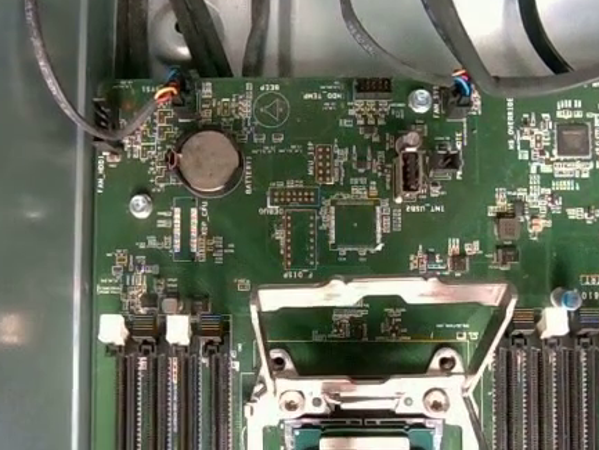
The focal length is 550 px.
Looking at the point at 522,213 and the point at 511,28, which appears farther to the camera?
the point at 511,28

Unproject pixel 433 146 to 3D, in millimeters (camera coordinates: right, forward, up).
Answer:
(45, 186, 27)

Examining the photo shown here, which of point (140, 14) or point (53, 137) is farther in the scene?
point (140, 14)

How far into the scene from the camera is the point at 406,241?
0.183 m

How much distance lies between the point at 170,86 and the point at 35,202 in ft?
0.172

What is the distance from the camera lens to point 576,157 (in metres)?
0.184

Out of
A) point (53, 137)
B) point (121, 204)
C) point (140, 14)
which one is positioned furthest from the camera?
point (140, 14)

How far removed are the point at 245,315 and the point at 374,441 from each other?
0.191ft

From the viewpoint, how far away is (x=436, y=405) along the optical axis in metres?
0.171

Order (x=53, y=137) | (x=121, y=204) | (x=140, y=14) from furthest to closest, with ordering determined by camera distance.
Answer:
(x=140, y=14) → (x=121, y=204) → (x=53, y=137)

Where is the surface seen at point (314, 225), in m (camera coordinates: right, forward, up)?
(0.005, 0.184, 0.000)

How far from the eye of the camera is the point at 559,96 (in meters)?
0.187

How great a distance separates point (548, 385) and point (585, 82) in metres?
0.100

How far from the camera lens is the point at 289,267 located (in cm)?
18.3

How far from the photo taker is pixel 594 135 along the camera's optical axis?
18.5cm

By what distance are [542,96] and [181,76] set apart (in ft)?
0.395

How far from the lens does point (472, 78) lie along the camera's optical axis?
165mm

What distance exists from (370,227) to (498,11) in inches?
3.79

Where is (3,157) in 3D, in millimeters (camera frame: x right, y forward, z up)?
(-75, 141, 17)

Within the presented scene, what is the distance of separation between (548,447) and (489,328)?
0.142 feet

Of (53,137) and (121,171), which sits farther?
(121,171)

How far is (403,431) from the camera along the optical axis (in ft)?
0.558

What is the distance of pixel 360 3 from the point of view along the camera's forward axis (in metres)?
0.208
